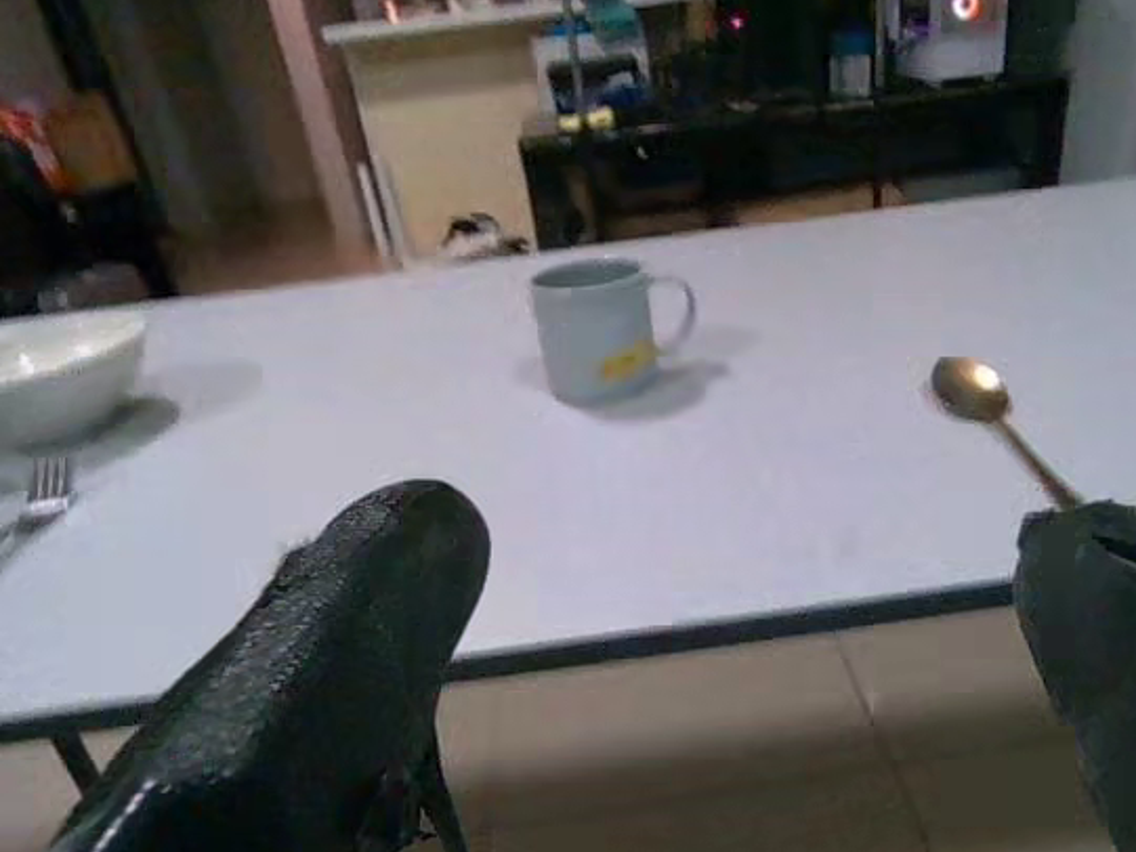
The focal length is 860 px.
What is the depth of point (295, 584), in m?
0.072
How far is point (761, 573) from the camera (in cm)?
39.7
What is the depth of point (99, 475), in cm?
56.0
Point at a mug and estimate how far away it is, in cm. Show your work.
Pixel: (599, 326)
Edge pixels: (606, 258), (627, 395)
Span in pixels = √((627 − 606)² + (395 − 258)²) = 139 px
Real span ≈ 9.6 cm
Depth = focal length × real span ÷ span in pixels = 860 × 9.6 ÷ 139 = 59.4 cm
